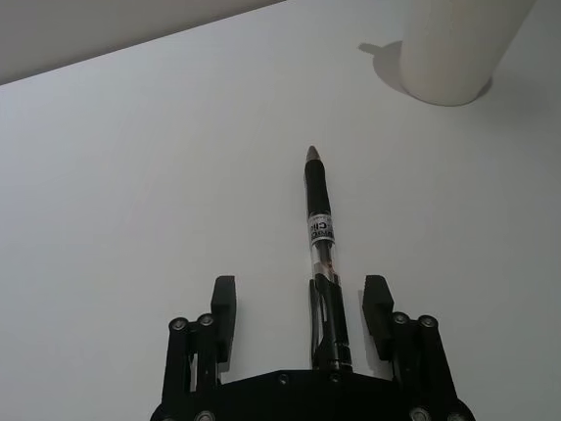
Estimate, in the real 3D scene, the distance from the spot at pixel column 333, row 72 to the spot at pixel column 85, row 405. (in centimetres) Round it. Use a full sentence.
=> The real-world distance between the spot at pixel column 333, row 72 and the spot at pixel column 85, row 405 is approximately 27 centimetres.
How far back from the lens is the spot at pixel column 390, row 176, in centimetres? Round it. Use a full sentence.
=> Measured from the camera, the spot at pixel column 390, row 176 is 23 centimetres away.
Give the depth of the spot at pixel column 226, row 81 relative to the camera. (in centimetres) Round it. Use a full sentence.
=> Along the camera's viewing axis, the spot at pixel column 226, row 81 is 29 centimetres out.
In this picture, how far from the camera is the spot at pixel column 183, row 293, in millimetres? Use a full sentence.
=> The range from the camera to the spot at pixel column 183, row 293 is 182 millimetres.
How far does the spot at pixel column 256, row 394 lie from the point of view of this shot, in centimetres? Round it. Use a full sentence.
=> In this image, the depth of the spot at pixel column 256, row 394 is roughly 11 centimetres.
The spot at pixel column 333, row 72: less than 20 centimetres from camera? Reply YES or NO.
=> NO
